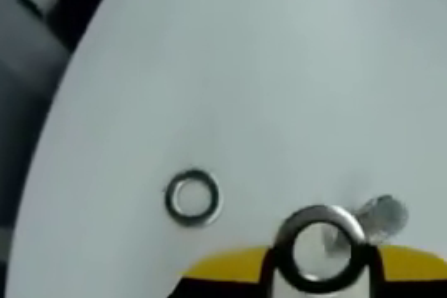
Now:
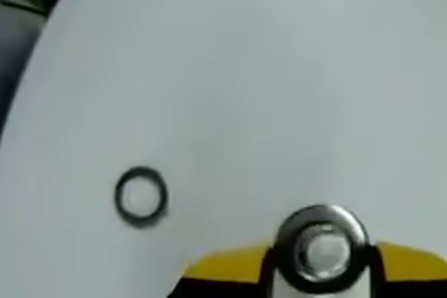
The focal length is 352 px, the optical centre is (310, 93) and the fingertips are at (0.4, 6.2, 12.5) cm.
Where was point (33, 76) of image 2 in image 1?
[71, 88]
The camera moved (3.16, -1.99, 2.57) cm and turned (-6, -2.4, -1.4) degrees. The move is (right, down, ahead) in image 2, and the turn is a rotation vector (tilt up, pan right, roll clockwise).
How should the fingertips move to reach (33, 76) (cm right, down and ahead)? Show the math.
Match in image 1: (71, 88)
Lens distortion: too large to triangulate
Depth ≈ 19.8 cm
Right of the camera ≈ -20.2 cm
Down from the camera ≈ -1.2 cm
From the fingertips = (right, down, depth) - fingertips = (-20.2, -1.2, 19.8) - (0.4, 6.2, 12.5) = (-20.6, -7.4, 7.3) cm
If I closed now, would that point be between the fingertips? no
